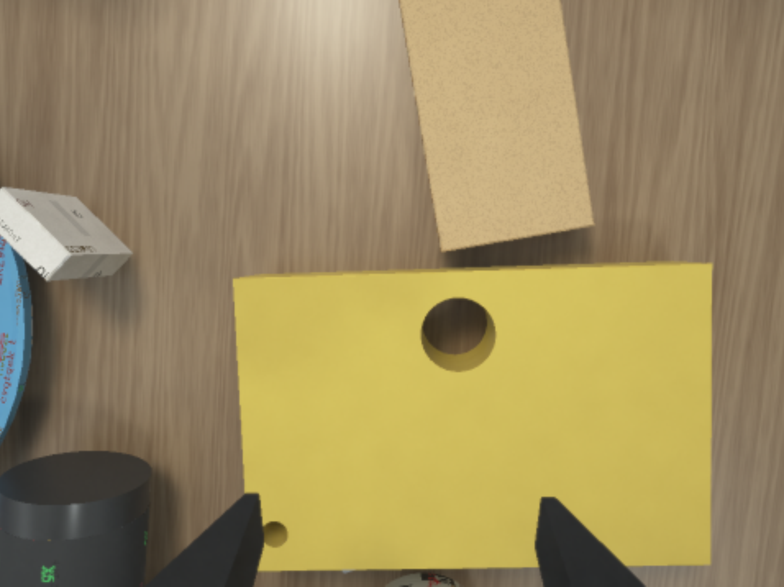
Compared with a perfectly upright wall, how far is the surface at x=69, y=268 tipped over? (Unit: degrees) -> 1°
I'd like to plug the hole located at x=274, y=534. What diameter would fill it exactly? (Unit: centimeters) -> 1.2 centimetres
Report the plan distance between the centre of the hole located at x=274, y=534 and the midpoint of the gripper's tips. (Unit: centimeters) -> 8.3 centimetres
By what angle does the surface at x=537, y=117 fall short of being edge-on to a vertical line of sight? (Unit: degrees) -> 90°
